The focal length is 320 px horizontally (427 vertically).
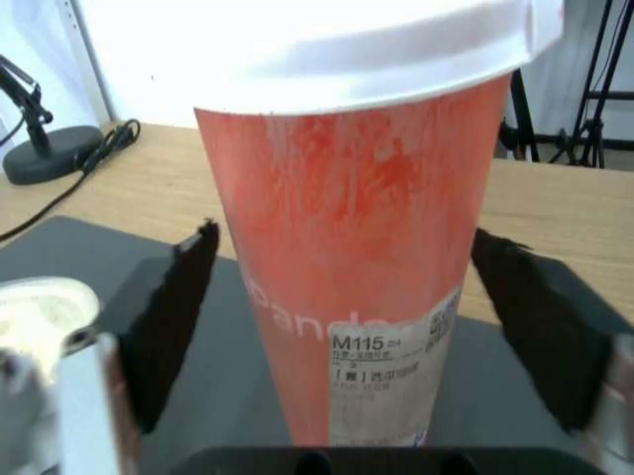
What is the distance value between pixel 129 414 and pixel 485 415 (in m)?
0.191

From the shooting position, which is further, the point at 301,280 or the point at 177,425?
the point at 177,425

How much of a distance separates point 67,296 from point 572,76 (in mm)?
2755

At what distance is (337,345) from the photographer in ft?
0.292

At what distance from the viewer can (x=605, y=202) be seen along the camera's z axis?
325mm

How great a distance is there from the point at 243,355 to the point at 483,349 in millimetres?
170

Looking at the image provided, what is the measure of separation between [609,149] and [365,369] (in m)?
2.729

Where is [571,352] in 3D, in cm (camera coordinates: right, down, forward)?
(6.6, 2.2, 8.4)

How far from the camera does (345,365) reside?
0.092m

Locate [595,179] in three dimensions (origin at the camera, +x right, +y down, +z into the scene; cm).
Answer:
(31.0, -5.1, 35.7)

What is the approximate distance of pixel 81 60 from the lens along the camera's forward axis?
26.07 inches

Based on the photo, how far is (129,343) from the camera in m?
0.075

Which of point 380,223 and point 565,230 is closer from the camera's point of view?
point 380,223

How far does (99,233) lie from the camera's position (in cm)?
37.9

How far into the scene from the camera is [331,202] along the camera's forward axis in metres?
0.067

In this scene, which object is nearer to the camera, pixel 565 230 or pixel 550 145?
pixel 565 230

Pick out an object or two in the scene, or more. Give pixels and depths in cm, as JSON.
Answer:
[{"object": "cup", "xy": [356, 264], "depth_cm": 7.5}]

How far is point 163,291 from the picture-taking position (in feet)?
0.292
